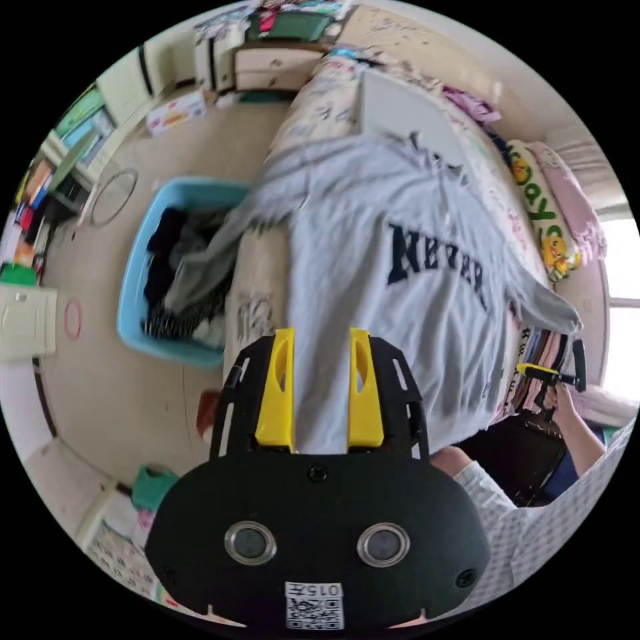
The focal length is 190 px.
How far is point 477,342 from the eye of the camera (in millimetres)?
326

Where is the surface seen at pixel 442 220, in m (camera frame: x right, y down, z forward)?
(0.253, -0.224, 0.307)

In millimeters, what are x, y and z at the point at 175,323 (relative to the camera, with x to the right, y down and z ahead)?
(-432, -11, 453)

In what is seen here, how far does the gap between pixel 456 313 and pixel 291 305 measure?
307mm

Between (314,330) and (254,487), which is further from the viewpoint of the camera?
(314,330)

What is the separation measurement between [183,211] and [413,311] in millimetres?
708

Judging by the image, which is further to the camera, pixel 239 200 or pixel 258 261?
pixel 239 200

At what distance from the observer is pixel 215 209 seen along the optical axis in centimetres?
47.6

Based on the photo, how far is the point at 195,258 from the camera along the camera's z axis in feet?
1.16

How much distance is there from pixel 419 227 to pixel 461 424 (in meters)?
0.39

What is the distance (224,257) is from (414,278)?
1.225 ft

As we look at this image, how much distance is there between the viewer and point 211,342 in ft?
1.65

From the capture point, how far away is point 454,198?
0.32 meters

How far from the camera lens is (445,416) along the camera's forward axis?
281mm

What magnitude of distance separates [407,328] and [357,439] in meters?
0.25

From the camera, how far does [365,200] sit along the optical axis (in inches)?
10.49

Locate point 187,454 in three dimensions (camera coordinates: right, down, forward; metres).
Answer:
(-0.634, 0.602, 0.620)

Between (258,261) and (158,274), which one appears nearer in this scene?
(258,261)

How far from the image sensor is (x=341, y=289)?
25.1cm

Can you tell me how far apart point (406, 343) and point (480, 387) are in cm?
25.8

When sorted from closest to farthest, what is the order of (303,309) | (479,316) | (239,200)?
(303,309) → (479,316) → (239,200)

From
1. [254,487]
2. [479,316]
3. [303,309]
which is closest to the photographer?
[254,487]

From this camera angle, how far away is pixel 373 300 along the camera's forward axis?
25.6cm
